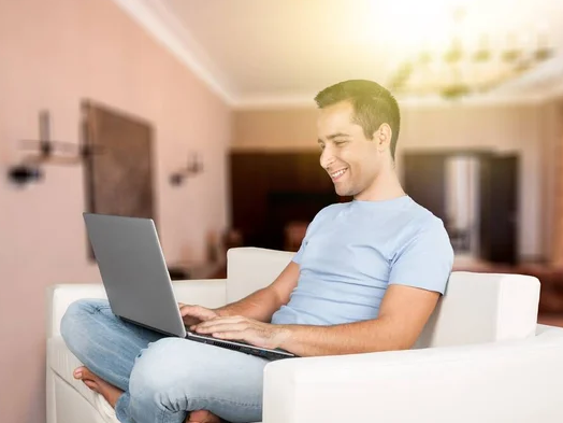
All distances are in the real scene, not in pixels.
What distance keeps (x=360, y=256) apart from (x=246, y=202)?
7.17 metres

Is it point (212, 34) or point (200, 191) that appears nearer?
point (212, 34)

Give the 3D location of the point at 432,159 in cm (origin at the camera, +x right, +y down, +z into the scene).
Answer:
(216, -74, 918)

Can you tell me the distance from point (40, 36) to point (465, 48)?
4.29 metres

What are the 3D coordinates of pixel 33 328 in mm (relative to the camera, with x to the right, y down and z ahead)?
(-1105, 523, 2898)

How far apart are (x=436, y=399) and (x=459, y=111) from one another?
8.39m

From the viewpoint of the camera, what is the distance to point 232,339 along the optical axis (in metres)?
1.46

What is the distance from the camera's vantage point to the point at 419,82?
24.9ft

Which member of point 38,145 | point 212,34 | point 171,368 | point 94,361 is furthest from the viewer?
point 212,34

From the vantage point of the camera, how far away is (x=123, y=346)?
1687 millimetres

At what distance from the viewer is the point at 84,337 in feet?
5.63

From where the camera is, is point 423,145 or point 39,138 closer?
point 39,138

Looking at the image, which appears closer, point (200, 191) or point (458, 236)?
point (200, 191)

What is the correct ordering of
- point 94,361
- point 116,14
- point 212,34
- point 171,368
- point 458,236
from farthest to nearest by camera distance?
1. point 458,236
2. point 212,34
3. point 116,14
4. point 94,361
5. point 171,368

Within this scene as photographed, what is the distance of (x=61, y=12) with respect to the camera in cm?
320

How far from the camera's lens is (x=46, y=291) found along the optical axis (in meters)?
2.16

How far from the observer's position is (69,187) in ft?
10.8

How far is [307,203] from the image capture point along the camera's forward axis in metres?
8.96

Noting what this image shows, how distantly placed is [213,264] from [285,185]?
9.48 ft

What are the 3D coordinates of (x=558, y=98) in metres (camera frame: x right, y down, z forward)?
(3.71, -1.51, 8.58)

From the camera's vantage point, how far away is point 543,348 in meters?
1.43

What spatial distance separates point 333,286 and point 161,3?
3.46 m

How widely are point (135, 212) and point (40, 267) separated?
1.40 m
